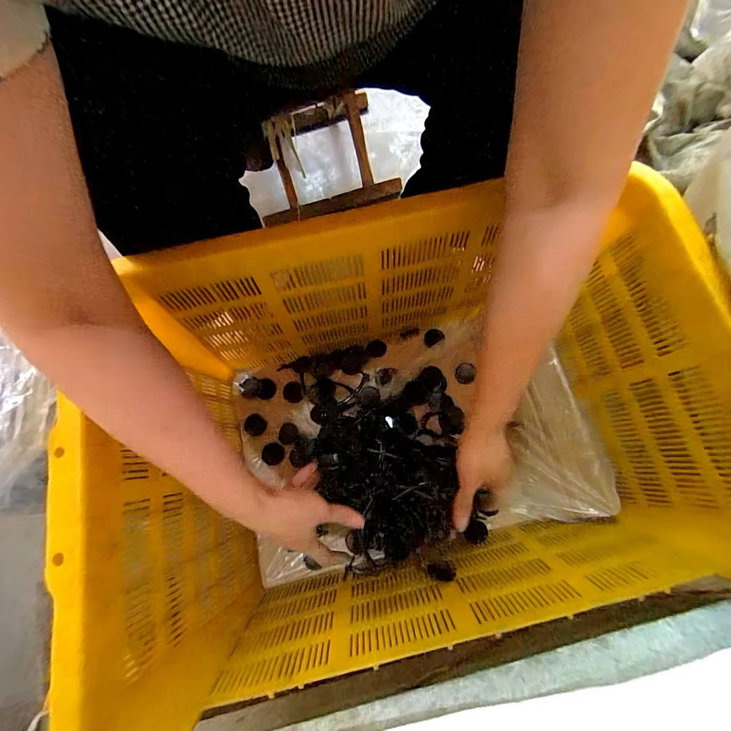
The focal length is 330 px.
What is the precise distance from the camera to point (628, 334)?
1.288 ft

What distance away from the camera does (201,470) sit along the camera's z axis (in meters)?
0.277

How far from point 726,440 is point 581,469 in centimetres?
15.7

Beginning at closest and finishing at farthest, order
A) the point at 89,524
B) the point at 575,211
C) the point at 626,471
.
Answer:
the point at 575,211, the point at 89,524, the point at 626,471

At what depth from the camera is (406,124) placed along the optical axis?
726 mm

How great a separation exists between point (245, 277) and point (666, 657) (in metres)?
0.514

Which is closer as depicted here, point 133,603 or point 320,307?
point 133,603

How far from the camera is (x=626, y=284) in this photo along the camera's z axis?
38.7cm

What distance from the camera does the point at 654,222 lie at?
35.8 cm

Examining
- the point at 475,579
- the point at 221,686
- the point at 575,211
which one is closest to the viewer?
the point at 575,211

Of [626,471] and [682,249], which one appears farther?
[626,471]

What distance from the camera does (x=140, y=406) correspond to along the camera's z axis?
26.3cm

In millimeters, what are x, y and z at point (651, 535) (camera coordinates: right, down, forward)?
(346, 205, 398)

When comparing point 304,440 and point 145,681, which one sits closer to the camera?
point 145,681

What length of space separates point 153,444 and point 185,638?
0.226 metres

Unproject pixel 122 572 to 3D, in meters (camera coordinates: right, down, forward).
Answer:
(-0.216, 0.185, 0.293)

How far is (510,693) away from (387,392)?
0.367 m

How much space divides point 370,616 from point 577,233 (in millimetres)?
426

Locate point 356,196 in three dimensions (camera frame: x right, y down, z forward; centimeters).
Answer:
(-1.8, -33.3, 65.1)

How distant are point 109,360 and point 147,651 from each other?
262mm

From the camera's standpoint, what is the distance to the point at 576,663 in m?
0.269

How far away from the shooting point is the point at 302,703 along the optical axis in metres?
0.406

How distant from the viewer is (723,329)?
11.94 inches
